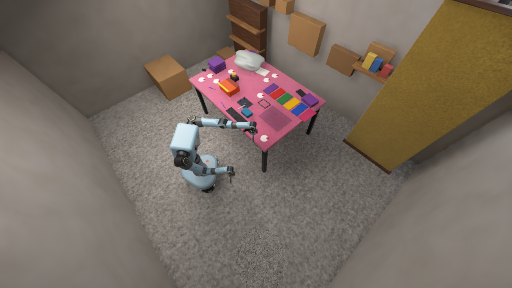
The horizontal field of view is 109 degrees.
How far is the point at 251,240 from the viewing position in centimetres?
224.8

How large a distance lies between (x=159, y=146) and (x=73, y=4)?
2.105 metres

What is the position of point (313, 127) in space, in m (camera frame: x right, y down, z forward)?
(0.977, -0.280, 3.127)

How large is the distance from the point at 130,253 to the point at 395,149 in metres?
3.111

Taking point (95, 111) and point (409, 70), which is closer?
point (409, 70)

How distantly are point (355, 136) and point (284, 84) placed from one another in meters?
1.259

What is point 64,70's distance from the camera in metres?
2.728

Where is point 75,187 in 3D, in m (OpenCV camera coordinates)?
(-1.648, 0.397, 1.680)

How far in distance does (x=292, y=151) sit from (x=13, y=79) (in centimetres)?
343.4

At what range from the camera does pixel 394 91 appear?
1895 millimetres

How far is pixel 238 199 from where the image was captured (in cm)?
251.3

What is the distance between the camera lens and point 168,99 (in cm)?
348.0

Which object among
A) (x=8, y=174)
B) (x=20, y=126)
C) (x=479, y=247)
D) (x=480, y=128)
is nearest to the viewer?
(x=479, y=247)

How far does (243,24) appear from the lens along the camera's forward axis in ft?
10.826

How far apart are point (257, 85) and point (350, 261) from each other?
2.425 meters

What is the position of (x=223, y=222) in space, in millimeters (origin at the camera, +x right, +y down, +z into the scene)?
(-417, 1008, 2363)

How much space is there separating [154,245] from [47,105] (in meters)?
2.195

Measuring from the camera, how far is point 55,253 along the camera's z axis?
109.0cm

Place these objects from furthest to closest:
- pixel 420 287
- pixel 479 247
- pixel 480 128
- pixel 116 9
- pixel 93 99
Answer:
pixel 93 99
pixel 116 9
pixel 480 128
pixel 420 287
pixel 479 247

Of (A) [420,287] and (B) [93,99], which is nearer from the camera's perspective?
(A) [420,287]

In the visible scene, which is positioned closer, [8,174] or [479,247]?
[479,247]

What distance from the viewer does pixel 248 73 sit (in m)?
2.751

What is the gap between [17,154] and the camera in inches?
52.94
